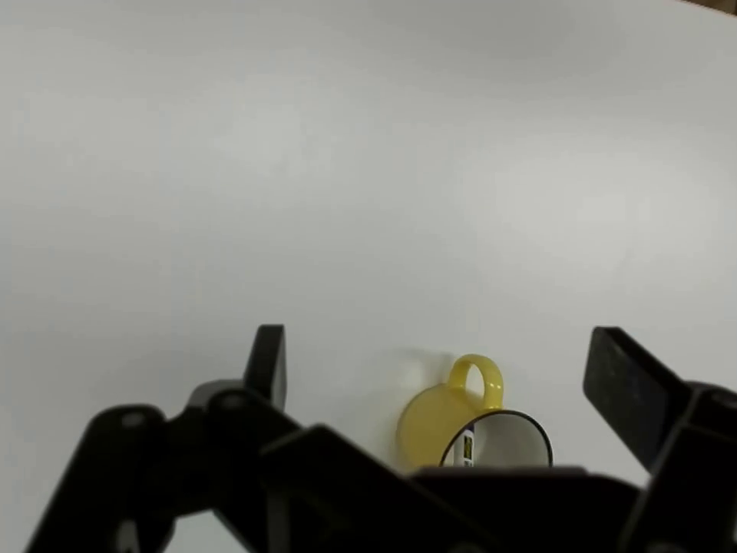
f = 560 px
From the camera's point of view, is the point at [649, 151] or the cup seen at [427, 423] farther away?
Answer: The point at [649, 151]
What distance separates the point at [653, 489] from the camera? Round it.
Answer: 8 centimetres
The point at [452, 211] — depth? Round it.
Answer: 48 centimetres
